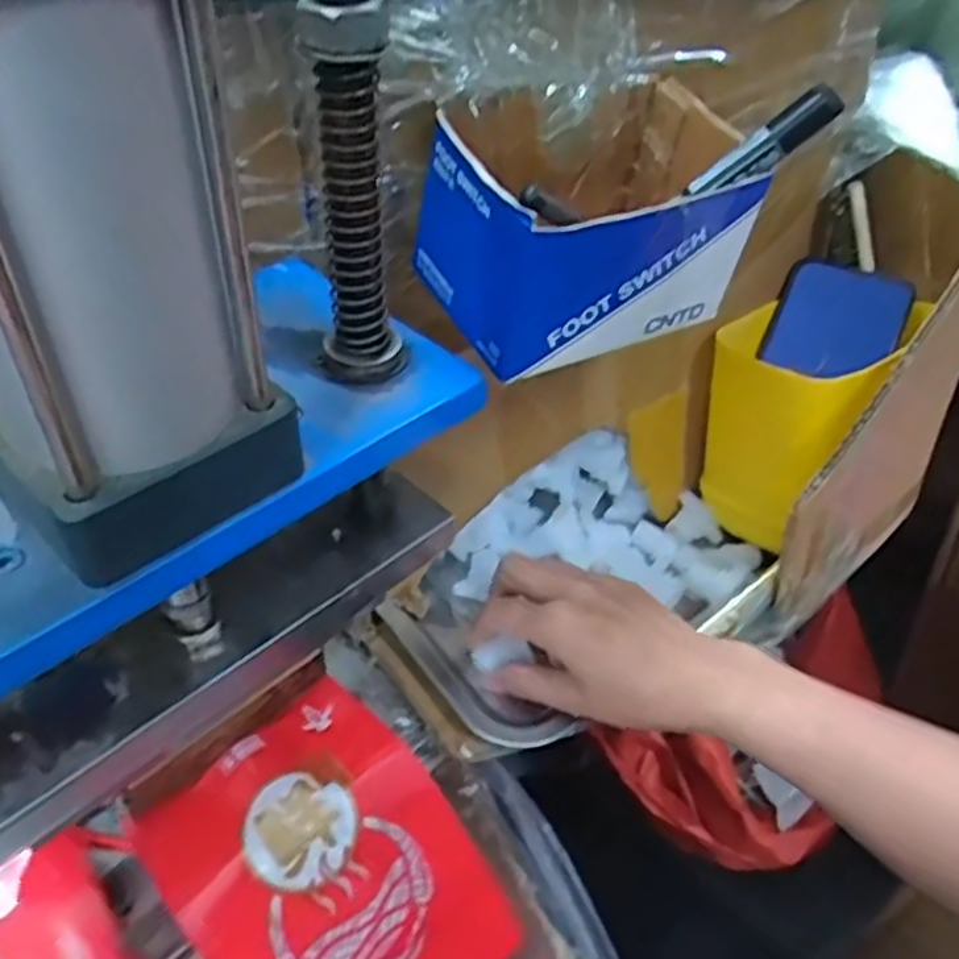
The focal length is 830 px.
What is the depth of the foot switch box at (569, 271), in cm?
34.9
